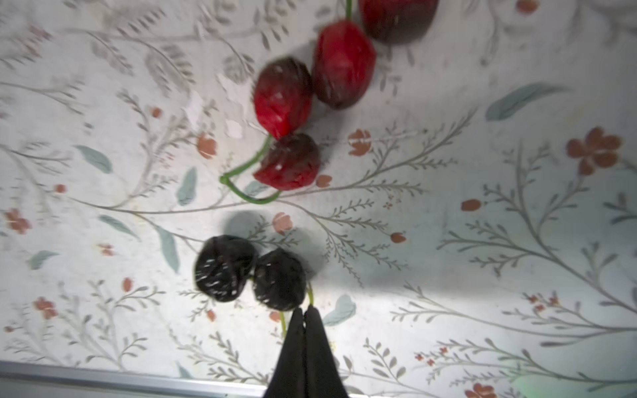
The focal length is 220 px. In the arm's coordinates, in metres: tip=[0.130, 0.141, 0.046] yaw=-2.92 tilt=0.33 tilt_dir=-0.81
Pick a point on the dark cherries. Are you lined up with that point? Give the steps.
Dark cherries: at (247, 272)
Where the gripper would land: (315, 276)
Offset right in the image ≈ -0.033 m
Offset up in the image ≈ 0.008 m
Image right, in the arm's axes = (cos(yaw), sin(yaw)) = (cos(-2.92), sin(-2.92)) = (-0.976, -0.220)
Image up, in the arm's axes = (-sin(yaw), cos(yaw)) = (0.220, -0.976)
Move = offset right · image right + offset up · image up = -0.033 · (-0.976, -0.220) + 0.008 · (0.220, -0.976) = (0.034, -0.001) m
New position = tip + move = (0.130, 0.141) + (0.034, -0.001) = (0.164, 0.140) m
Distance to move = √(0.034² + (-0.001)²) = 0.034 m
Lined up (within 0.02 m)? 0.034 ≥ 0.02, so no
